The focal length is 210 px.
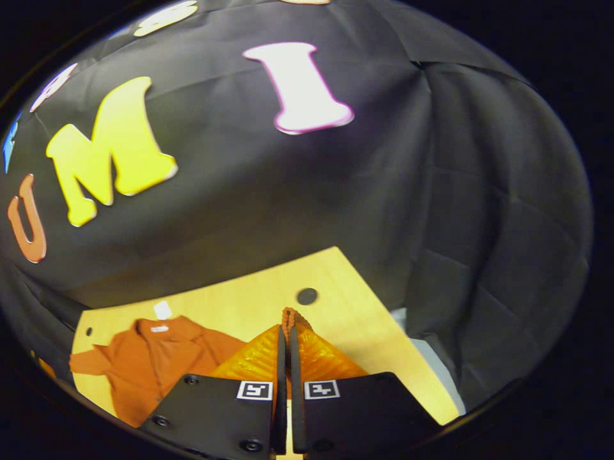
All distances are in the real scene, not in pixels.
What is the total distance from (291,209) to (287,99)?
310 millimetres

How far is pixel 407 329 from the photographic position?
37.10 inches

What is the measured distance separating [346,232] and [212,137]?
1.541 feet

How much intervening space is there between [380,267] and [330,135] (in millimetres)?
572

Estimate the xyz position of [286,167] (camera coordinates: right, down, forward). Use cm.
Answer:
(-4.6, -16.6, 45.6)

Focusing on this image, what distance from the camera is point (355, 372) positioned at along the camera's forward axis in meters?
0.074

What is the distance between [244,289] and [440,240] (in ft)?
2.341

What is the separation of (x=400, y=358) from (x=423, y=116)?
742 millimetres

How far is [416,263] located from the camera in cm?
80.7

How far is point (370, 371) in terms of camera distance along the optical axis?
27.8 centimetres

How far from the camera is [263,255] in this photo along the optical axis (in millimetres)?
561

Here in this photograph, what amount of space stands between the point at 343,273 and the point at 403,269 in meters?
0.449

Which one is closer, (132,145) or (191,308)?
(132,145)

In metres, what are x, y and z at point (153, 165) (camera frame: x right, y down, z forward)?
(-0.324, -0.162, 0.330)

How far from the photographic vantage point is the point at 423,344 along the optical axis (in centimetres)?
82.9

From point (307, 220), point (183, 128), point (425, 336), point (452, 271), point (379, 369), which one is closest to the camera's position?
point (379, 369)

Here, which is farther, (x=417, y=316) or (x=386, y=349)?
(x=417, y=316)

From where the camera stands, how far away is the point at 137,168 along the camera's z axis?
0.314 metres

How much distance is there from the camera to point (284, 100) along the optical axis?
14.73 inches

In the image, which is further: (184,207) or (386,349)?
(184,207)

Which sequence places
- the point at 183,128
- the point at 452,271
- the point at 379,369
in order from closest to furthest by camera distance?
the point at 379,369 → the point at 183,128 → the point at 452,271

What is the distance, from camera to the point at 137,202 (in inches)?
13.72

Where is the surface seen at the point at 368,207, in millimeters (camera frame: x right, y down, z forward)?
(186, -76, 601)
